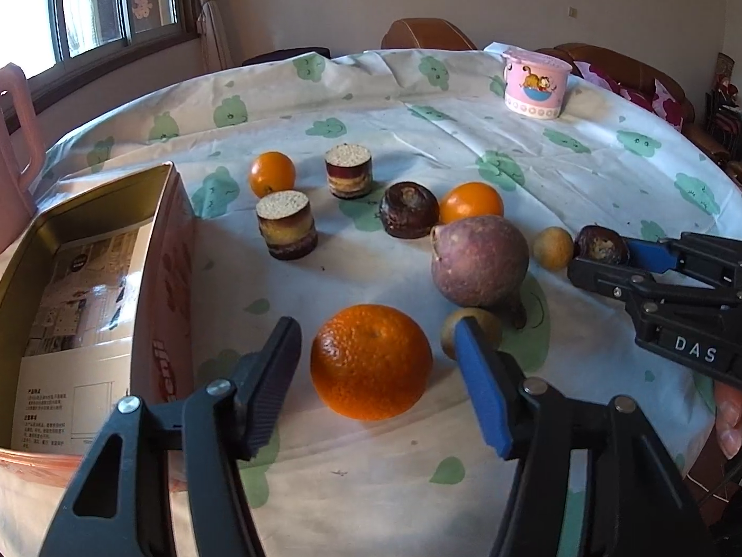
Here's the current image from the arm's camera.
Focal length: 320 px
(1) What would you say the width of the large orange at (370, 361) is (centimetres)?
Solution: The width across the large orange at (370, 361) works out to 4.3 centimetres.
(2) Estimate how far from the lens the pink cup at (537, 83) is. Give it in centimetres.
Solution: The camera is separated from the pink cup at (537, 83) by 35.6 centimetres.
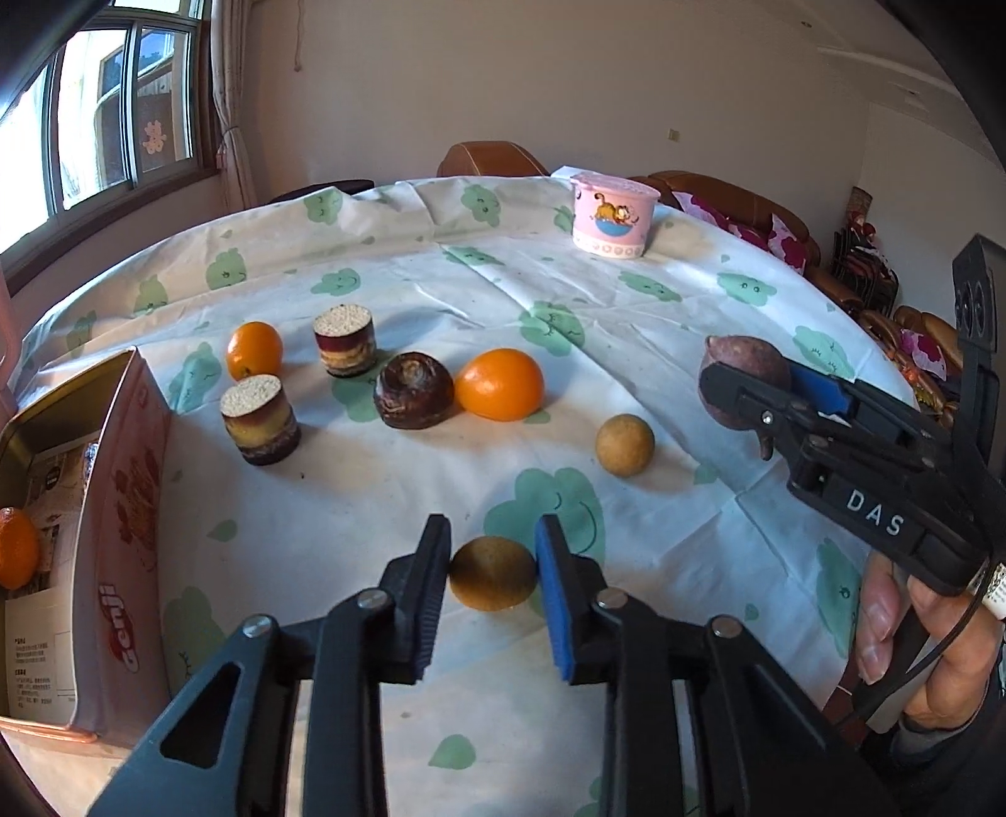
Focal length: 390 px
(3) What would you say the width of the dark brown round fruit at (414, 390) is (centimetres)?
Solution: The width across the dark brown round fruit at (414, 390) works out to 3.6 centimetres.
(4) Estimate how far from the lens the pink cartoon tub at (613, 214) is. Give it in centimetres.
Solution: The camera is separated from the pink cartoon tub at (613, 214) by 34.3 centimetres.
